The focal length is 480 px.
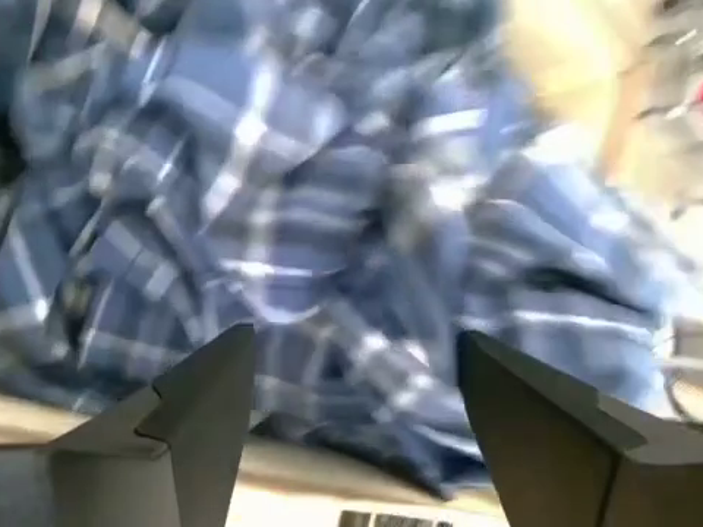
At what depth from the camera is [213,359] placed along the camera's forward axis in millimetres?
83

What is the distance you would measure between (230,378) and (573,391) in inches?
2.22

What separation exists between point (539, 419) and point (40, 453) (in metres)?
0.069

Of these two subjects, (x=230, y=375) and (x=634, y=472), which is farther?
(x=230, y=375)

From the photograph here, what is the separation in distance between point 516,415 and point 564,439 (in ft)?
0.042

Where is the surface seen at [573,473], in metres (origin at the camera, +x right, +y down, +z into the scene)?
(0.031, 0.030, 0.069)

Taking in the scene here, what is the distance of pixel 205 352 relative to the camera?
0.087 metres

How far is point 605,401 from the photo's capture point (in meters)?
0.075

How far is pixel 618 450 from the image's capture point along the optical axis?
0.062m

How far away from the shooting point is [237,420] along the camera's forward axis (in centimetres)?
8.8

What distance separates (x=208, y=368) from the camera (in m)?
0.079

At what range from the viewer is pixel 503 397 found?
0.287 ft

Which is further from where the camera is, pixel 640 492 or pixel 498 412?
pixel 498 412

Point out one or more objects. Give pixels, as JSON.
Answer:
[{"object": "blue-and-white plaid garment", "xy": [281, 220]}]

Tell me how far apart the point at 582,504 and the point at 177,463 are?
0.182 feet

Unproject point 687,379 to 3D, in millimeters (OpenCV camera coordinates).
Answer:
(1839, 640, 2733)

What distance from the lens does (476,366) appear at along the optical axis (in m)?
0.097

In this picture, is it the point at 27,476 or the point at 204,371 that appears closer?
the point at 27,476
